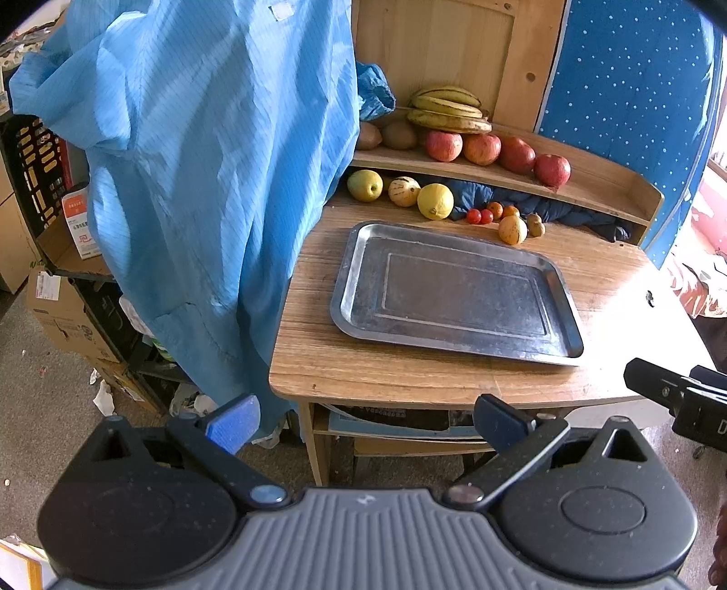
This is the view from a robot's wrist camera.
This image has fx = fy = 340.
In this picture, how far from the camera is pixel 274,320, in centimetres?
Seen from the camera, pixel 274,320 lies at a depth of 43.6 cm.
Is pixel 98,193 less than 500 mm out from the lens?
yep
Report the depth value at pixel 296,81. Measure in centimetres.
The distance from the camera to pixel 296,81 is 31.6 cm.
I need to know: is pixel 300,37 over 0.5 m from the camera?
nope
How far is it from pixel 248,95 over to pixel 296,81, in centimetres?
The segment joining pixel 248,95 and pixel 296,81 has a length of 10.2 cm.
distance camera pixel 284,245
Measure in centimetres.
Along the camera's viewing axis, pixel 284,245 is 38.4 cm out.
